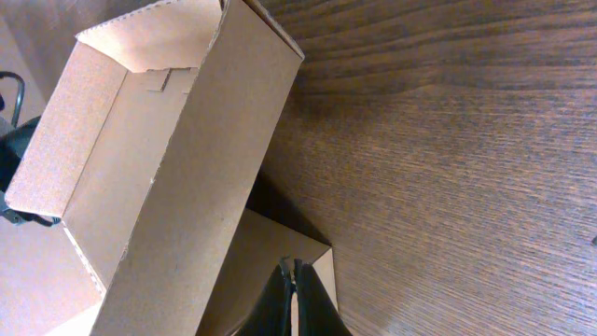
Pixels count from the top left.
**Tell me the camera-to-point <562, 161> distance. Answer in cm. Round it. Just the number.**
9

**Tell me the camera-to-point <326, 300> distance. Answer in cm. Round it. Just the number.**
7

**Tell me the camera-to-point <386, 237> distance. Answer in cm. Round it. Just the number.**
14

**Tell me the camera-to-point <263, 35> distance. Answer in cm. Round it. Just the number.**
10

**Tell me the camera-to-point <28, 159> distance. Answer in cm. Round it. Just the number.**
22

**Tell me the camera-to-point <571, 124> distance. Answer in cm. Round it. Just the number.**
8

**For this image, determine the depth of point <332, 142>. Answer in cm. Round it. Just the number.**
14

